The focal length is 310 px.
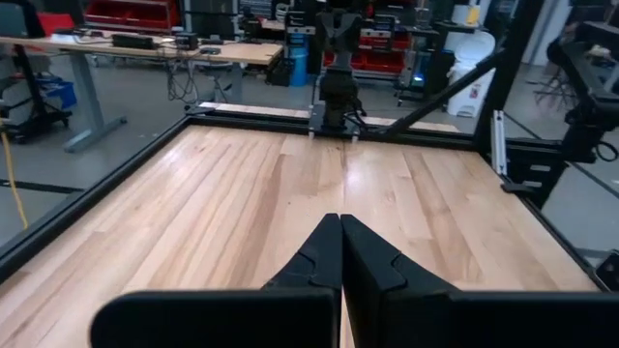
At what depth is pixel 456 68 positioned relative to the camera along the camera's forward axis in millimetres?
3630

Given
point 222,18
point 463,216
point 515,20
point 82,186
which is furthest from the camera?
point 222,18

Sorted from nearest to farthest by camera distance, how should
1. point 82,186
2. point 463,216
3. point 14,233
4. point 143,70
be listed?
point 463,216 < point 14,233 < point 82,186 < point 143,70

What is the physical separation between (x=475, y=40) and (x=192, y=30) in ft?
10.163

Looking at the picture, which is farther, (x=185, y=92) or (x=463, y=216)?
(x=185, y=92)

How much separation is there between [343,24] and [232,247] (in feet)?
1.232

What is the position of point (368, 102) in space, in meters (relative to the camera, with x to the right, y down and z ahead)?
(0.725, -0.943, 4.000)

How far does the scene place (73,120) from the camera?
9.551 feet

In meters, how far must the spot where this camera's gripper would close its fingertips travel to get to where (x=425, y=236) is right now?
0.405

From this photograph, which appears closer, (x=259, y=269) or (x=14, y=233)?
(x=259, y=269)

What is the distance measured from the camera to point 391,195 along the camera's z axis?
0.570 meters

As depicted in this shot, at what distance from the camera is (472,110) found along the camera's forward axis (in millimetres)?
3739

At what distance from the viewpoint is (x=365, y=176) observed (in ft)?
2.046

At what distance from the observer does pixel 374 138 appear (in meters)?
0.780

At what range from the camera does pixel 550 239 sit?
0.490m

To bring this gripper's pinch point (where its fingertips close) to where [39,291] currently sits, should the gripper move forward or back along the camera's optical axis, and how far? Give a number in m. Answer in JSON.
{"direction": "forward", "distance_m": 0.232}

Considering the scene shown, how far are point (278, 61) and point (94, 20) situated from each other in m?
3.968

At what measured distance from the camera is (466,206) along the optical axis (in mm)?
556

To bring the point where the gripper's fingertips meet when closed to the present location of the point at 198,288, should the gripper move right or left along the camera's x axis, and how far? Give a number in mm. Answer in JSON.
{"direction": "left", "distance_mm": 142}

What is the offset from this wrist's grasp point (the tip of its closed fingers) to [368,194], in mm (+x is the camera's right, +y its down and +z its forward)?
(92, 13, 454)

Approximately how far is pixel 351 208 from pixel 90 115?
113.47 inches

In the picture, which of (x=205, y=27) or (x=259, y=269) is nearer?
(x=259, y=269)

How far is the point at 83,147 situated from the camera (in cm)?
248.3

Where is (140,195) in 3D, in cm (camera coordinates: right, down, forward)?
(-28.2, 3.1, 51.2)

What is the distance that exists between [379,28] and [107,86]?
4343 millimetres

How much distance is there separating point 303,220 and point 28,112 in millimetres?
3077

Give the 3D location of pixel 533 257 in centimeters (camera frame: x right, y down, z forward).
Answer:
(32.2, 11.8, 45.1)
